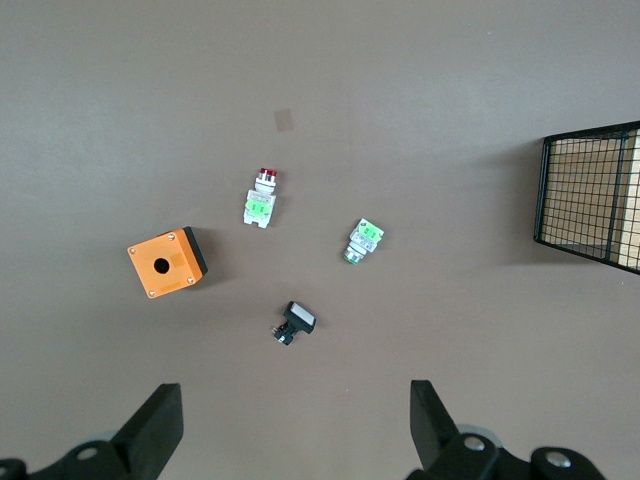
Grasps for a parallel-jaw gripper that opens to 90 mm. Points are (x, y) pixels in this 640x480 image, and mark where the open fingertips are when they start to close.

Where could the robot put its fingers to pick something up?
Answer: [[243, 192], [282, 202]]

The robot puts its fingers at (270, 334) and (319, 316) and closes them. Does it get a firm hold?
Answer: Yes

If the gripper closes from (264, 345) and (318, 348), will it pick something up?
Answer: No

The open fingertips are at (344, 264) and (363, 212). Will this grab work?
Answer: Yes

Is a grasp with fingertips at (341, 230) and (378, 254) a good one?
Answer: Yes

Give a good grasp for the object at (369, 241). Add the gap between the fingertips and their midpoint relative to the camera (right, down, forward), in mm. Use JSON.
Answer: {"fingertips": [[343, 231], [377, 252]], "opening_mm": 59, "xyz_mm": [56, -4, 579]}

